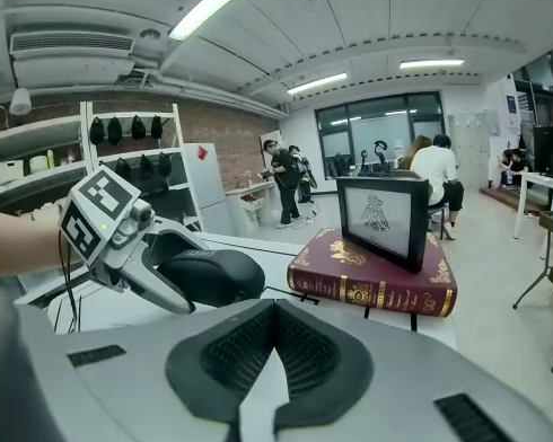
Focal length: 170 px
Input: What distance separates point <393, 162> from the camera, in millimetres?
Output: It's roughly 3784 millimetres from the lens.
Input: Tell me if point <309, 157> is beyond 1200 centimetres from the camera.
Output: no
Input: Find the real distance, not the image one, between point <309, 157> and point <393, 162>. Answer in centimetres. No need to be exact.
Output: Straight line: 238 centimetres.
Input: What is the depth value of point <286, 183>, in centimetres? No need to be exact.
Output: Maybe 273 centimetres.
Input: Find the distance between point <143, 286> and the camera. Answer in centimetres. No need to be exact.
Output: Roughly 15 centimetres from the viewpoint.
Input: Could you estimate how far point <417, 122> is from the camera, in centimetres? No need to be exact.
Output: 326 centimetres or so.
